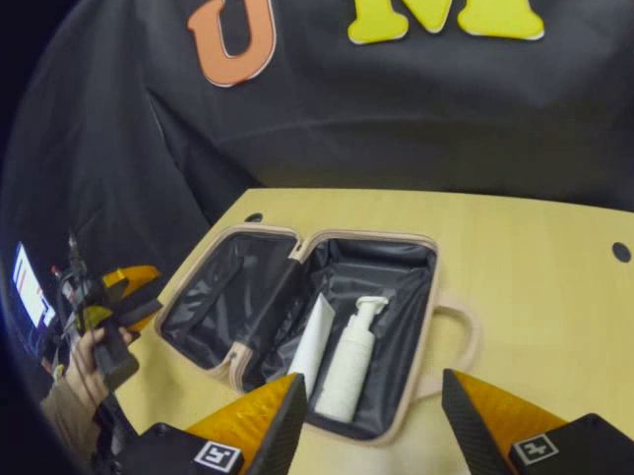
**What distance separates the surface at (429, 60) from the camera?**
49.8 cm

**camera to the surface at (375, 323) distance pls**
43.4 cm

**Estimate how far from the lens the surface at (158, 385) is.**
46.1 cm

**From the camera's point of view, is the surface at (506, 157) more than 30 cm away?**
Yes

